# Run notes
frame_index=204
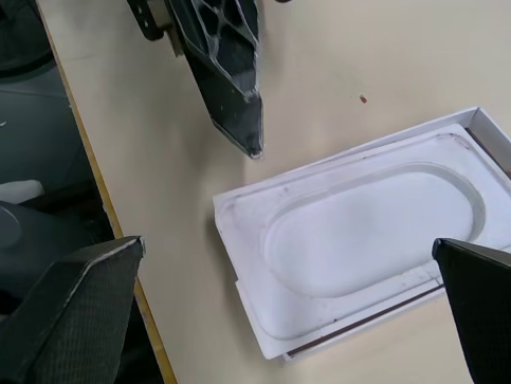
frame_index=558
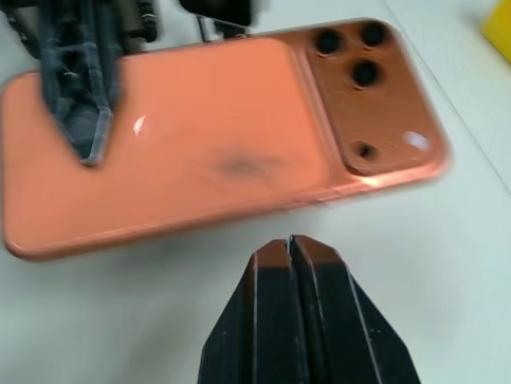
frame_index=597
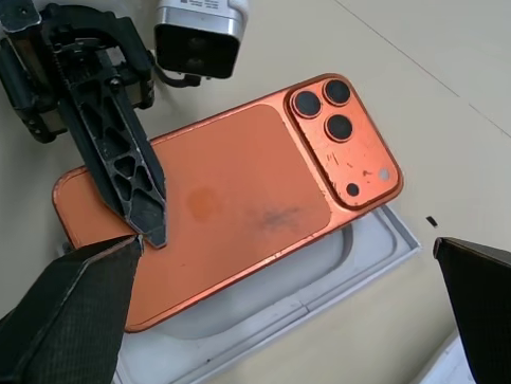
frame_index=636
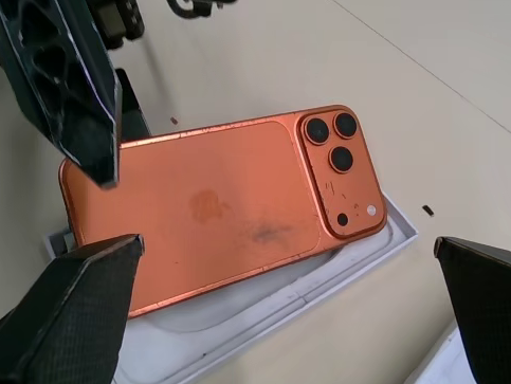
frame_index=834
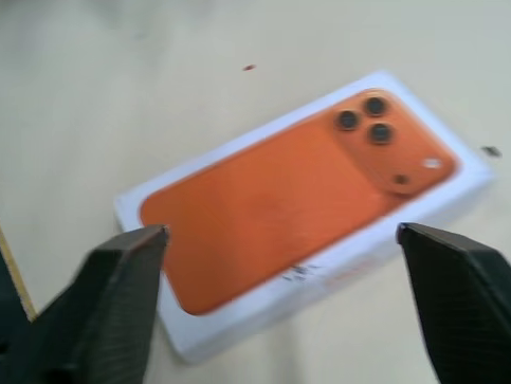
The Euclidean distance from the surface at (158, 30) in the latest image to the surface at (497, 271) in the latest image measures 14.2 inches.
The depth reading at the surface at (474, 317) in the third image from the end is 3.2 inches.
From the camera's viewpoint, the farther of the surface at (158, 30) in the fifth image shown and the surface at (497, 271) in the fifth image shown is the surface at (158, 30) in the fifth image shown.
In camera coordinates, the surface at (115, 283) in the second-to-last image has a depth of 3.4 inches.
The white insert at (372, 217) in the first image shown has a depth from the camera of 9.8 inches.
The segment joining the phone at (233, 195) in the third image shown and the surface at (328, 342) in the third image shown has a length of 3.9 inches.
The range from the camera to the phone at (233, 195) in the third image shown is 7.9 inches.
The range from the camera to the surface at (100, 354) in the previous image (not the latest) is 3.0 inches.
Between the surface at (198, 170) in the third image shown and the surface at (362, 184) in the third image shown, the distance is 3.3 inches.
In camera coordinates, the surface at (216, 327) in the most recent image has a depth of 7.6 inches.
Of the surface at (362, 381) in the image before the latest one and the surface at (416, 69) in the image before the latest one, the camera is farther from the surface at (416, 69) in the image before the latest one.
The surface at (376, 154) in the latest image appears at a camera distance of 9.3 inches.
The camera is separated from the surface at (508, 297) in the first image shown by 2.8 inches.
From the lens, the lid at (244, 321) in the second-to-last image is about 8.5 inches away.
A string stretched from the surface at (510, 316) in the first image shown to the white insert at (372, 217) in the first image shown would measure 7.1 inches.
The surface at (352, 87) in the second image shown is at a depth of 5.9 inches.
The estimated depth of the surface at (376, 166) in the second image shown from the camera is 5.4 inches.
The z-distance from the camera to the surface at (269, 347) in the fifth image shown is 8.1 inches.
